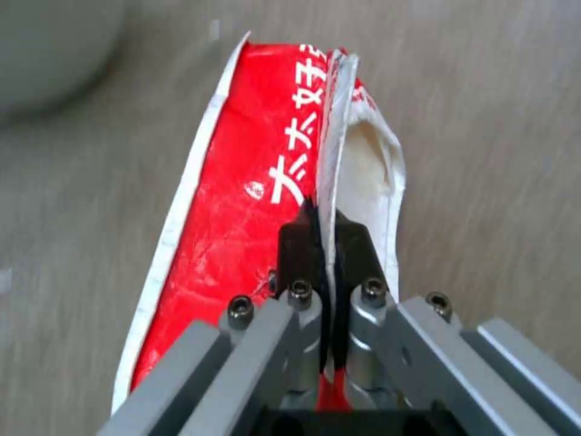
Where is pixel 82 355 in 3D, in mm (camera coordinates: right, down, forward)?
(-123, 60, 174)

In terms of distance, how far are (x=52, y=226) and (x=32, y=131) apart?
0.108 meters

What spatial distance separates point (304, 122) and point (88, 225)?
183mm

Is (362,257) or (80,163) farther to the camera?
(80,163)

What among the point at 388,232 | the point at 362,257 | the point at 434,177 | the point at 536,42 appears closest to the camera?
the point at 362,257

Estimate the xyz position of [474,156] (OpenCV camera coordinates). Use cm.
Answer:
(12.4, -3.2, 19.9)

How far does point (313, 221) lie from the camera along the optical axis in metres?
0.124

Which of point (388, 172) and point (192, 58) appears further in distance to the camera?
point (192, 58)

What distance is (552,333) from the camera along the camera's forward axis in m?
0.139

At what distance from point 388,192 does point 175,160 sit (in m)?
0.172

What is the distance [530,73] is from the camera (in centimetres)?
22.7

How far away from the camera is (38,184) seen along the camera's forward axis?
10.09 inches

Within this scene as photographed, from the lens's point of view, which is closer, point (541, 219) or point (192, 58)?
point (541, 219)

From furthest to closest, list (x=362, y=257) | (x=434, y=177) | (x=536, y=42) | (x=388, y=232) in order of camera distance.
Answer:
(x=536, y=42) → (x=434, y=177) → (x=388, y=232) → (x=362, y=257)

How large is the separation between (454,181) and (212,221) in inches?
6.03

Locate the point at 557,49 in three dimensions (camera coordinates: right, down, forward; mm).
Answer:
(212, -102, 234)

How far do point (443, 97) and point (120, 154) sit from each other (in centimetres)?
27.7

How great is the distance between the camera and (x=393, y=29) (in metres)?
0.291

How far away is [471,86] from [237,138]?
19.1cm

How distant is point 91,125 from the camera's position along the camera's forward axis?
28.1 centimetres

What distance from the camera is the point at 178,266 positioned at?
0.147 meters

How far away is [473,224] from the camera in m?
0.174

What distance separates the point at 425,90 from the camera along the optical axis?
239 mm
